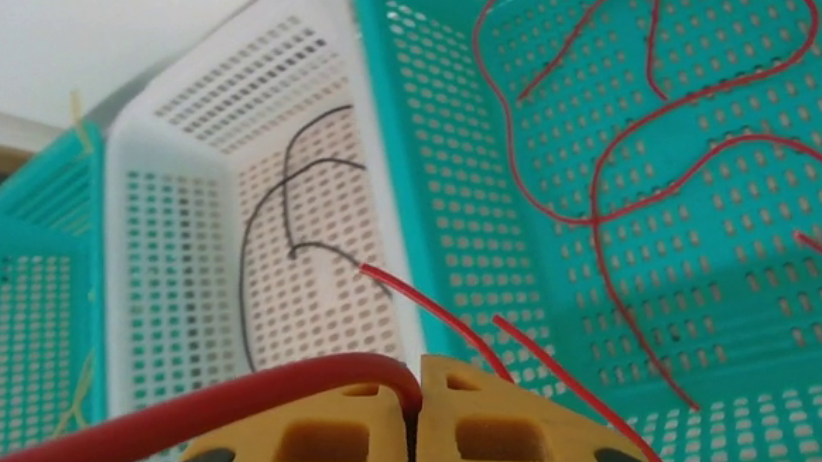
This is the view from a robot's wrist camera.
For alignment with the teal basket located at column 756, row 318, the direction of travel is right.
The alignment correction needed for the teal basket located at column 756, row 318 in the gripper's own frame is 174mm right and 117mm down.
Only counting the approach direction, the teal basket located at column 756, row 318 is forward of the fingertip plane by 156mm.
